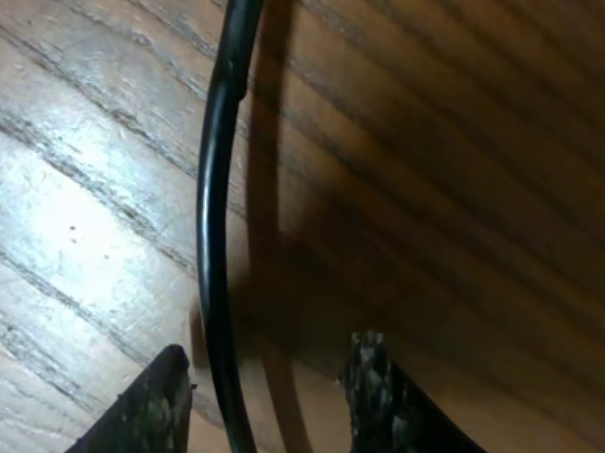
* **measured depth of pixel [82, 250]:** 9.1 centimeters
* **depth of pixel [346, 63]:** 7.4 centimeters
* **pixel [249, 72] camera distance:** 7.6 centimeters
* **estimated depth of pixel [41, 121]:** 8.0 centimeters
